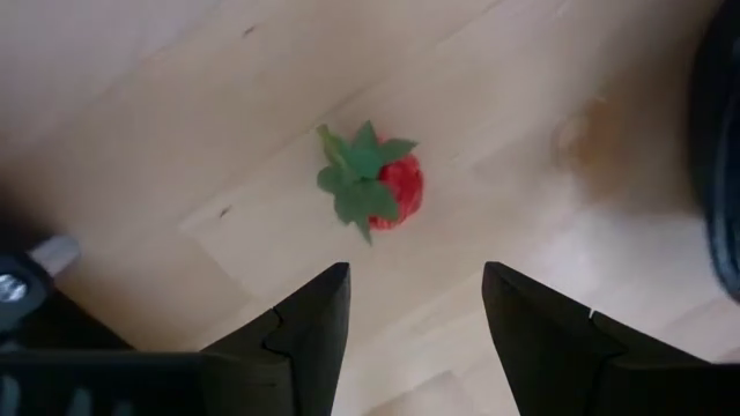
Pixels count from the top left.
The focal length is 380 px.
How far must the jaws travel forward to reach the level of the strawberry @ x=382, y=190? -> approximately 1.2 cm
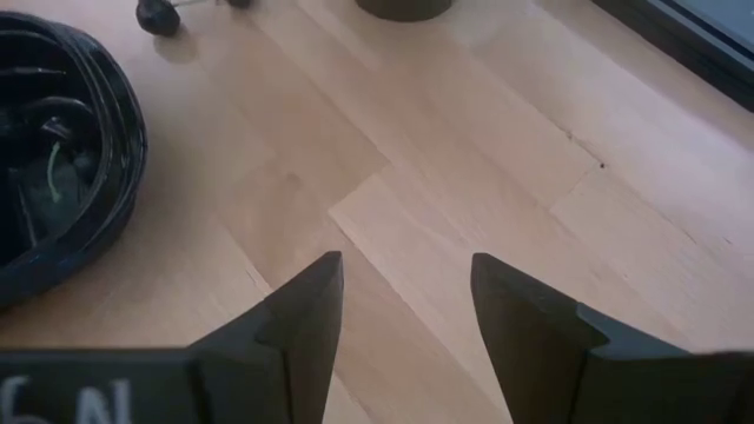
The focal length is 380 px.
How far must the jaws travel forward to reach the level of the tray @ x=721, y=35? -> approximately 17.1 cm
